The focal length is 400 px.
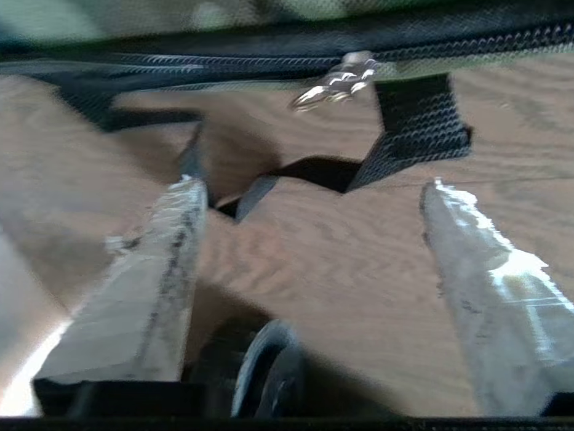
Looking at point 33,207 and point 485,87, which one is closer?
point 485,87

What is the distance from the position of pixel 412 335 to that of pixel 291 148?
209 mm

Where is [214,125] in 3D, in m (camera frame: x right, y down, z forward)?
(-0.058, -0.071, 0.315)

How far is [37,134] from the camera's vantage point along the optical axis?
403 mm

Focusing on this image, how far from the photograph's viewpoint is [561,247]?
26.6 cm

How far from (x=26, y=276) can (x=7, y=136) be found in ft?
0.910

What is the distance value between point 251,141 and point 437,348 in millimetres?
253

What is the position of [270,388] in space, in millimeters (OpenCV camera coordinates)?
(-15, 157, 359)

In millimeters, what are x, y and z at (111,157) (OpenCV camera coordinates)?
(-171, -56, 382)

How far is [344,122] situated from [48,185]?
0.359 m

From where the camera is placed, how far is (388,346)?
1.282ft

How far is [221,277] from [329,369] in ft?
0.533

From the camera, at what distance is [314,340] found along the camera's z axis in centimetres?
43.0

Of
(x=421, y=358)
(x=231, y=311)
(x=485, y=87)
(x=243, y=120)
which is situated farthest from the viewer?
(x=231, y=311)

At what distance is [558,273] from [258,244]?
0.782ft

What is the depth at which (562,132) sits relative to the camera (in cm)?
22.7

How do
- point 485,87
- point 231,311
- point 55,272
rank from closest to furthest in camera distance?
point 485,87 < point 231,311 < point 55,272

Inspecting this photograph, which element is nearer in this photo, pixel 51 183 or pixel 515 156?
pixel 515 156

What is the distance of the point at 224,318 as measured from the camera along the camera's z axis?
0.469 m

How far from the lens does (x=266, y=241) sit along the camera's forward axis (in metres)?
0.368

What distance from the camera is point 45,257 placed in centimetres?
54.9

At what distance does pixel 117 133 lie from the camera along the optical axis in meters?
0.360

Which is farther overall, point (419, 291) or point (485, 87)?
point (419, 291)
